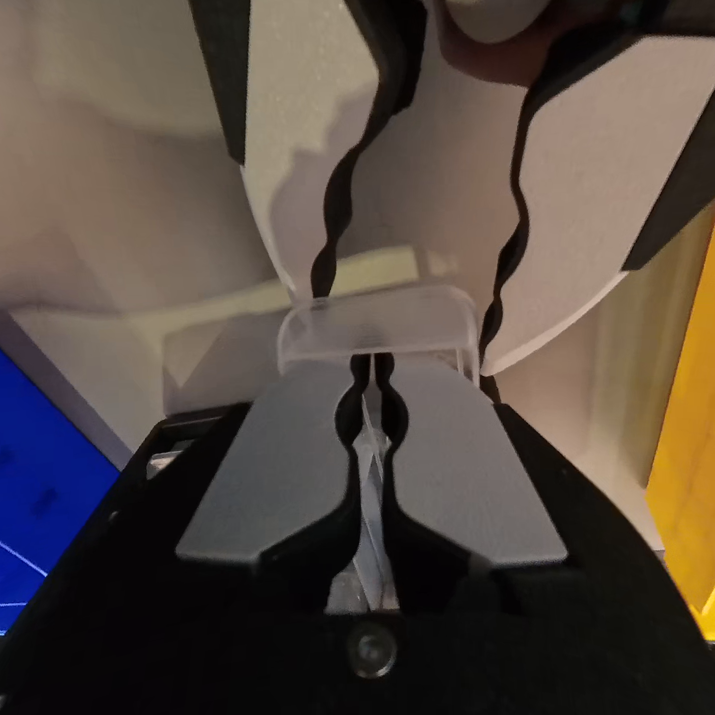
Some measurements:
Give me the direct distance from the spot at pixel 430,412 to the spot at pixel 345,96.
A) 0.037 m B) 0.067 m
Answer:
B)
Distance between the spot at pixel 615,52 and the spot at pixel 678,68 please
Answer:
0.010 m
I'm wondering how far the spot at pixel 254,499 is from the spot at pixel 575,199.
A) 0.043 m B) 0.084 m
Answer:
B)
In terms of depth, which comes first from the camera: the spot at pixel 430,412 or the spot at pixel 615,52?
A) the spot at pixel 430,412 B) the spot at pixel 615,52
Answer:
B)
Tell me the distance from the viewpoint to the spot at pixel 678,68.
A) 0.007 m B) 0.030 m C) 0.062 m D) 0.014 m
Answer:
C)
